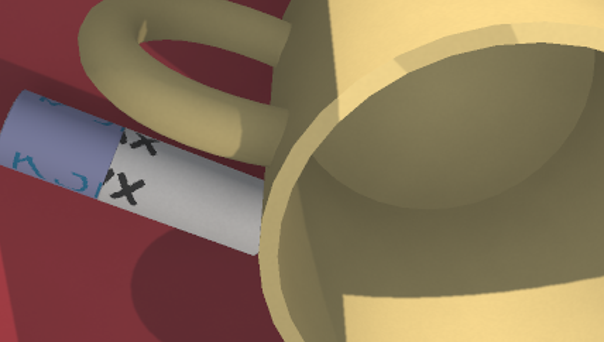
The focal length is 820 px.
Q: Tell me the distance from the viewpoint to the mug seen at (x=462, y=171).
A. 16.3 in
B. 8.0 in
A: B
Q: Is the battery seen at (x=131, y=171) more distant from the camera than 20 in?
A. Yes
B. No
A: B
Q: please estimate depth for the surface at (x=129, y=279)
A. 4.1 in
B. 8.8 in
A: B
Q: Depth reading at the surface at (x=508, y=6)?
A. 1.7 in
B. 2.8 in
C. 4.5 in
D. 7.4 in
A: C
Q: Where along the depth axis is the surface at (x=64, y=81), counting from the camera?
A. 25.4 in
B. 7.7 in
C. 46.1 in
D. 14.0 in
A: B
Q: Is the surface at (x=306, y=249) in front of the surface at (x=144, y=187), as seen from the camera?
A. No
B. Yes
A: B
